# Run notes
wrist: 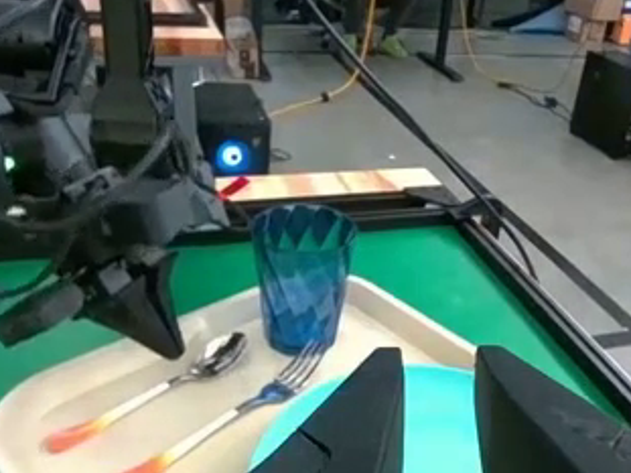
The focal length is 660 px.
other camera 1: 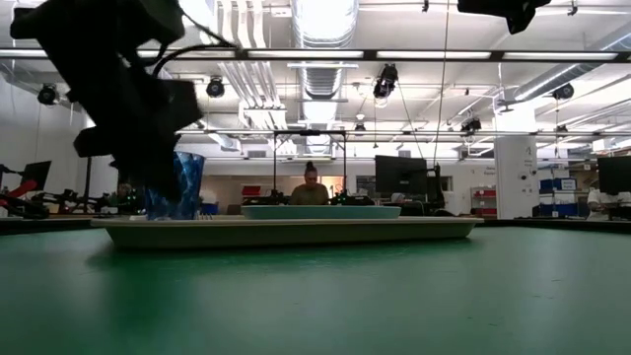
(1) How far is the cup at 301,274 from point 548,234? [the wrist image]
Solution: 236.8 centimetres
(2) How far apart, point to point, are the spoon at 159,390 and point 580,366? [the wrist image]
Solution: 37.4 centimetres
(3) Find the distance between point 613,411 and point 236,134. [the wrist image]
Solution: 175.7 centimetres
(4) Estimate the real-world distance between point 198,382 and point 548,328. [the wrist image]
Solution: 34.2 centimetres
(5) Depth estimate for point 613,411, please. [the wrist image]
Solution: 54.0 centimetres
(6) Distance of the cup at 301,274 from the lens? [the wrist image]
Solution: 55.1 centimetres
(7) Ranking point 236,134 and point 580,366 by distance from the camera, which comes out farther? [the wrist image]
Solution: Point 236,134
